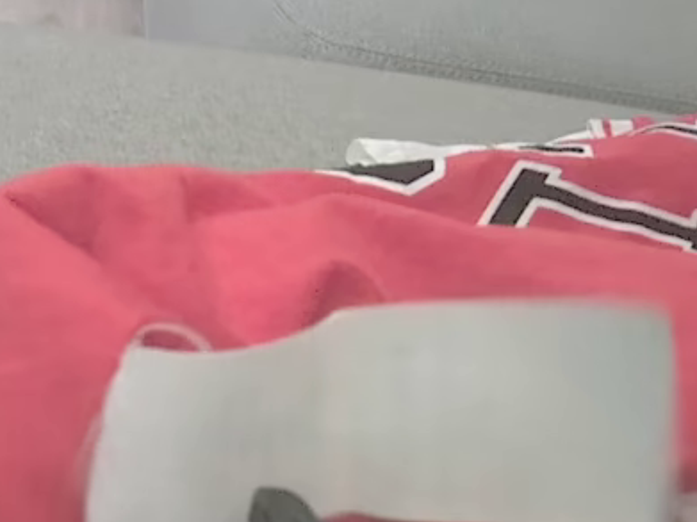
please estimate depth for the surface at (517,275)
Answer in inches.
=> 8.2
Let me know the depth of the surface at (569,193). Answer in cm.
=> 26.2
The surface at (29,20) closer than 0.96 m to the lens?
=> no
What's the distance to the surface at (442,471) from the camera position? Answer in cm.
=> 13.8
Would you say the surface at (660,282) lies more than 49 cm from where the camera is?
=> no
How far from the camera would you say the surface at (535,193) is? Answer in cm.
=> 25.8
